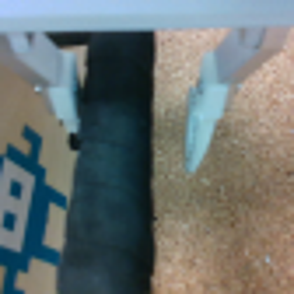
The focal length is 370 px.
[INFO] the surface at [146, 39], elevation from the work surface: 14.8 centimeters.
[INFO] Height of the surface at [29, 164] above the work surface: 11.0 centimeters.
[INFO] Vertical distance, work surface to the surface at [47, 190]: 9.0 centimeters.
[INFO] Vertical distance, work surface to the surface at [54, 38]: 14.0 centimeters.
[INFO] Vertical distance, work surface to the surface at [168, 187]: 0.0 centimeters.
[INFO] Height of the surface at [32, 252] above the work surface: 9.3 centimeters.
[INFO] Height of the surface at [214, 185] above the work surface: 0.0 centimeters.
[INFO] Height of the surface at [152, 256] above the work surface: 14.1 centimeters.
